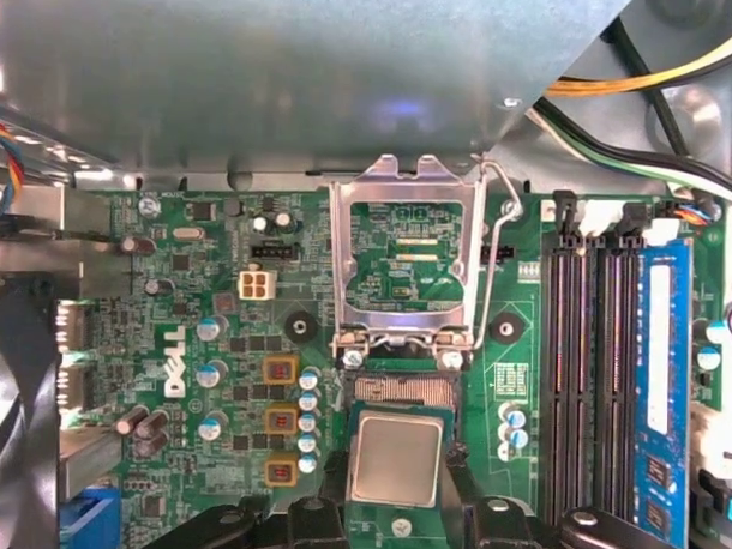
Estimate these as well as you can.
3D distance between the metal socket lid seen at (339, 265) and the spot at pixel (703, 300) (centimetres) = 13
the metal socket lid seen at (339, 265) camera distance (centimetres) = 15
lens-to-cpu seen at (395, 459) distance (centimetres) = 16
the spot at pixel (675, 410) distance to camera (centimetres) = 14
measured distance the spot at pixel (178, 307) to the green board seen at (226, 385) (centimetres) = 3
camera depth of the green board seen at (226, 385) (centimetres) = 17
